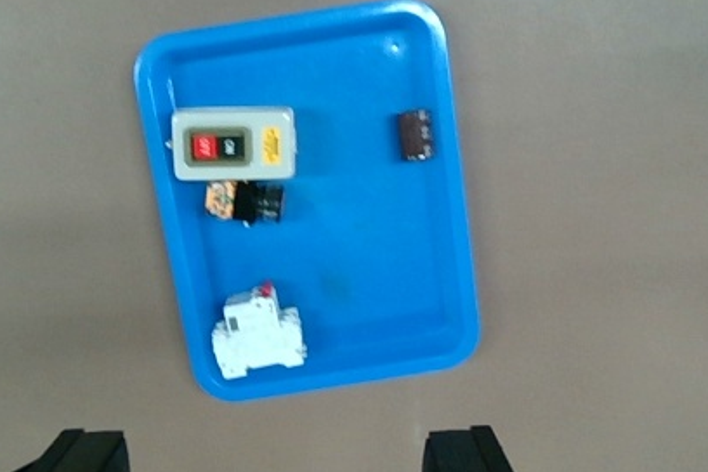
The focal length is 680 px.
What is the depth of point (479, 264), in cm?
62.9
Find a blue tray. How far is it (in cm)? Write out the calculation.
Pixel: (370, 250)
Edge pixels: (283, 17), (340, 384)
Apparent span = √((340 - 283)² + (384 - 17)²) = 371 px
Real span ≈ 32.9 cm
Depth = focal length × real span / apparent span = 680 × 32.9 / 371 = 60.3 cm
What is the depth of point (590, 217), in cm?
62.3
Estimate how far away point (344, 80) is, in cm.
59.3
